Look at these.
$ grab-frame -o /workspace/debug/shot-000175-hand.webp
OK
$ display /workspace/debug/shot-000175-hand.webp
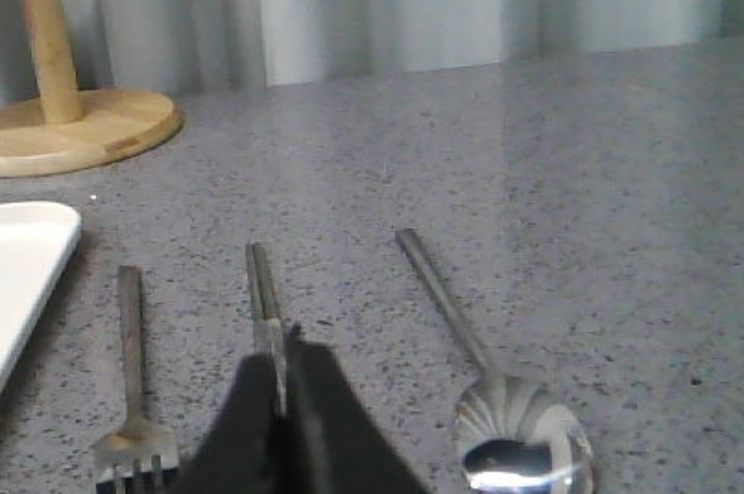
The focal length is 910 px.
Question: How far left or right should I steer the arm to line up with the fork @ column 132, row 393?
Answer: 5.2 cm left

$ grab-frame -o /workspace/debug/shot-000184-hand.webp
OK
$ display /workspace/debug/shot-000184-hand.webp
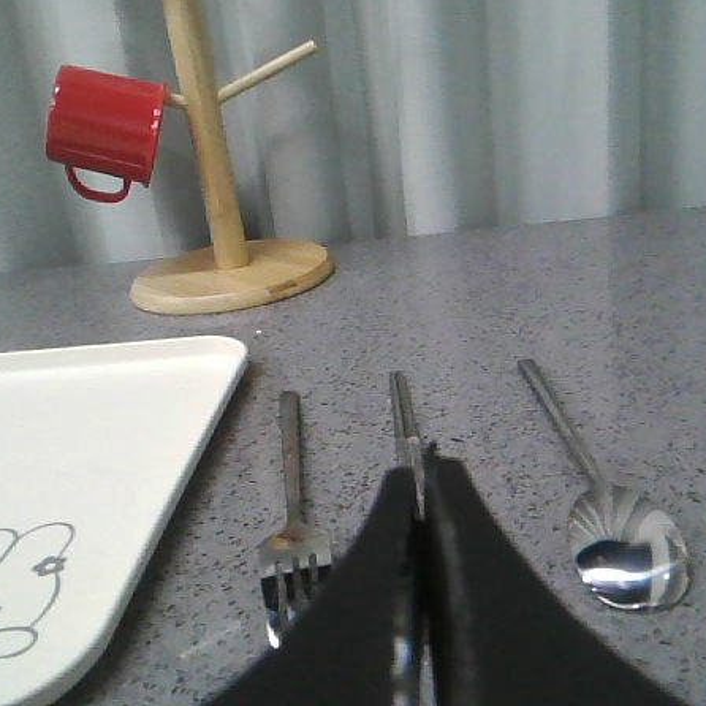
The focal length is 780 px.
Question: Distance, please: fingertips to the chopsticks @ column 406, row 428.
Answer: About 23.9 cm

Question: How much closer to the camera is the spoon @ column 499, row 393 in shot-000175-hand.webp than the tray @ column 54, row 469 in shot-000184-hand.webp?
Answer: 6.1 cm

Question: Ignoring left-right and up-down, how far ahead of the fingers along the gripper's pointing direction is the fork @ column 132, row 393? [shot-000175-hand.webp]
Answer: About 16.5 cm

